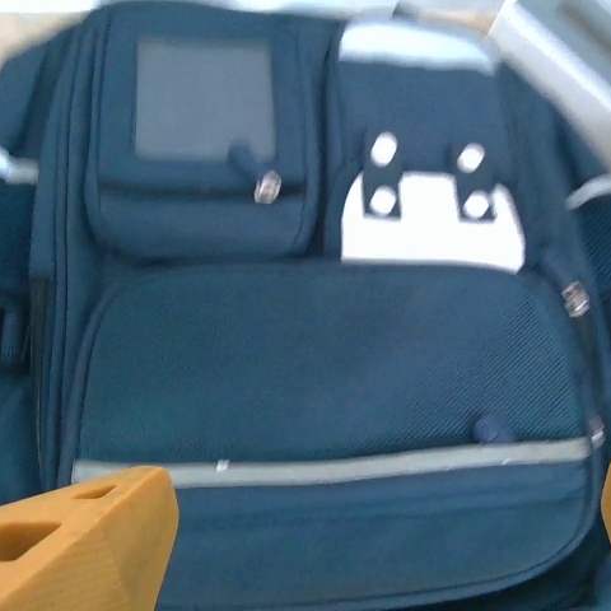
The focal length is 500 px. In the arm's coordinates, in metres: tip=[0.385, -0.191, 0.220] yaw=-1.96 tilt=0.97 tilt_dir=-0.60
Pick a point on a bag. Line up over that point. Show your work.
Bag: pixel (325, 295)
Where the gripper would land: (291, 523)
Error right in the image ~ 0.007 m
Error up in the image ~ 0.107 m
Image right, in the arm's axes = (cos(yaw), sin(yaw)) = (cos(-1.96), sin(-1.96)) = (-0.379, -0.925)
Image up, in the arm's axes = (-sin(yaw), cos(yaw)) = (0.925, -0.379)
Move = error right * image right + error up * image up = 0.007 * (-0.379, -0.925) + 0.107 * (0.925, -0.379) = (0.096, -0.047) m
Goal = tip + move = (0.385, -0.191) + (0.096, -0.047) = (0.481, -0.238) m
Length of the move = sqrt(0.096**2 + (-0.047)**2) = 0.107 m
Lined up before the move (within 0.02 m)? 0.107 >= 0.02, so no
